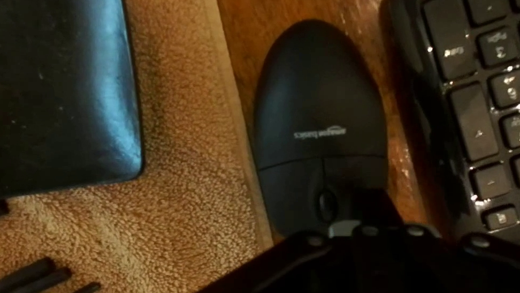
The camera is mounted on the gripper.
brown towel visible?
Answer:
Yes
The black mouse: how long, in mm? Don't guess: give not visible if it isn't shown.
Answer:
93 mm
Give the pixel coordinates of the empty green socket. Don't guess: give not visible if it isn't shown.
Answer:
not visible
